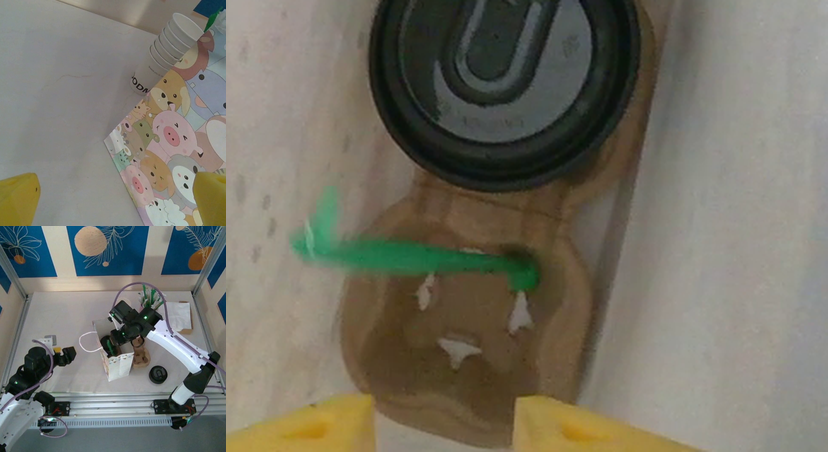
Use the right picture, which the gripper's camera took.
Is my hand nearer to the takeout coffee at <508, 75> or to the brown carrier at <466, 365>?
[a] the takeout coffee [b] the brown carrier
Answer: [a]
